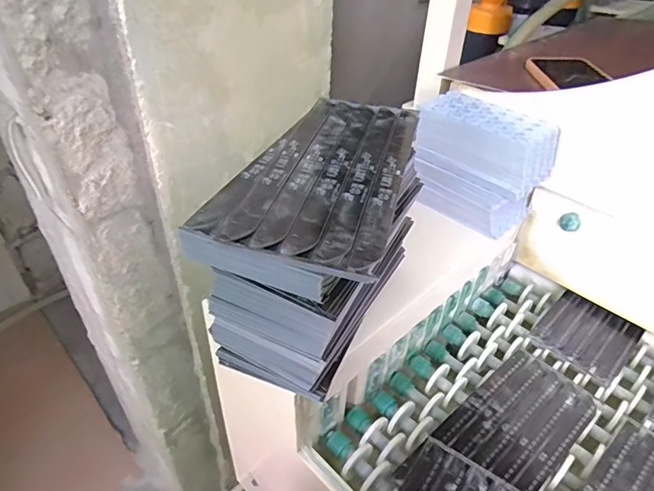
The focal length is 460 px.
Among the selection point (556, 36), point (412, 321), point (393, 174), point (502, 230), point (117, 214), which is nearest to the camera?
point (393, 174)

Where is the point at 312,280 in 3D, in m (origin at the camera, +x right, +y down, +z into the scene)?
(-0.008, 0.020, 0.258)

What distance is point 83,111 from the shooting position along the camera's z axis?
532 mm

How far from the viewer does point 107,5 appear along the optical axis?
0.490m

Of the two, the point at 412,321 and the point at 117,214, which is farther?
the point at 117,214

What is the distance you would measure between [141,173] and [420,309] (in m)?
0.418

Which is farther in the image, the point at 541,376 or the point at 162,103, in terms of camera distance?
the point at 162,103

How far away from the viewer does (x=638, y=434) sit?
474 mm

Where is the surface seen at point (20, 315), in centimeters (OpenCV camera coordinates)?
(-132.7, 30.1, 191.2)

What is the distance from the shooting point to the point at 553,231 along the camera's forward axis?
605mm

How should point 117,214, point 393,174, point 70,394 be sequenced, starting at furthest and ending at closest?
point 70,394 → point 117,214 → point 393,174

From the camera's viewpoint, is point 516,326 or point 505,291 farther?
point 505,291

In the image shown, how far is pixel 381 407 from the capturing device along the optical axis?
19.87 inches

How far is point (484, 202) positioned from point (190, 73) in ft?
1.355

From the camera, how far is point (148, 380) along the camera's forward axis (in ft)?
2.814

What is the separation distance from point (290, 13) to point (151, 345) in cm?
60.3

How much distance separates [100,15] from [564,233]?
618 millimetres

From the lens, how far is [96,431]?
1.821 m

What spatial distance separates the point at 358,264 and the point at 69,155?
18.46 inches

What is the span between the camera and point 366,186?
322 mm

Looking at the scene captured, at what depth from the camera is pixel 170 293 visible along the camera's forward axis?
2.613 ft

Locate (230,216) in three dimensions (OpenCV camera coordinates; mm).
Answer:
(-62, -19, 290)

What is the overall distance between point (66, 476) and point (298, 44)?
1.911 metres
